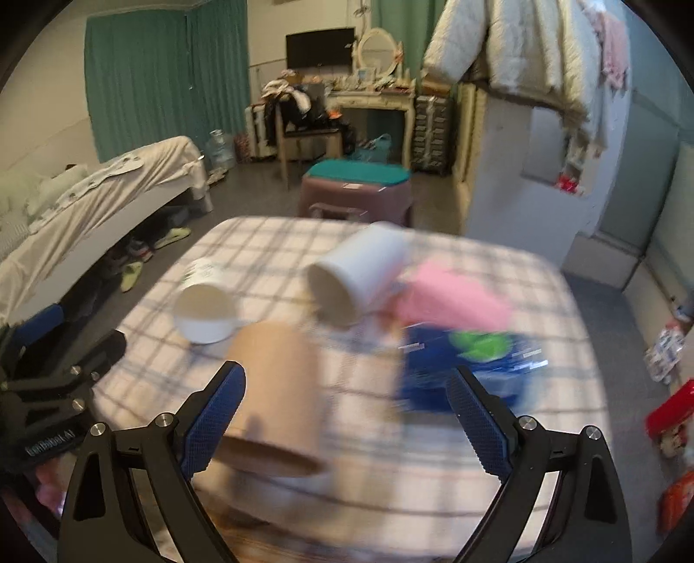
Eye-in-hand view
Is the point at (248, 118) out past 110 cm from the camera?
Yes
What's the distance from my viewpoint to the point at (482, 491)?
Approximately 13.8 cm
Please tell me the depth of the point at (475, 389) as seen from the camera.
Approximately 8.6 cm
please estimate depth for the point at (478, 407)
Approximately 7.8 cm
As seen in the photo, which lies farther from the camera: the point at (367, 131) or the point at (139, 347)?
The point at (367, 131)
